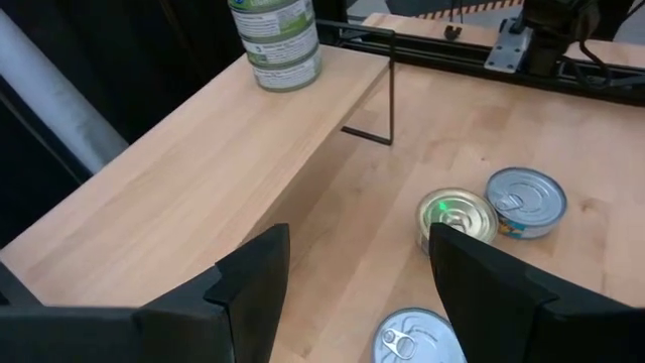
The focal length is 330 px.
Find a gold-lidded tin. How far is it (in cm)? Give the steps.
Pixel: (454, 207)
Edge pixels: (418, 224), (495, 211)
Size in the image = √((495 - 418)² + (224 - 211)²) = 78 px
Physical size ≈ 8.8 cm
Depth = focal length × physical size / size in the image = 330 × 8.8 / 78 = 37.2 cm
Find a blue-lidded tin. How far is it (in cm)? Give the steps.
Pixel: (525, 195)
Edge pixels: (515, 168), (540, 236)
Size in the image = √((540 - 515)² + (236 - 168)²) = 72 px
Physical size ≈ 8.7 cm
Depth = focal length × physical size / size in the image = 330 × 8.7 / 72 = 39.9 cm
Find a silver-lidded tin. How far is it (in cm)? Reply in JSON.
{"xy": [415, 338], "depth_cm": 30.7}
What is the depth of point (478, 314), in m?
0.076
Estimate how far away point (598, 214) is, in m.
0.390
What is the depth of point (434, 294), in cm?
35.7
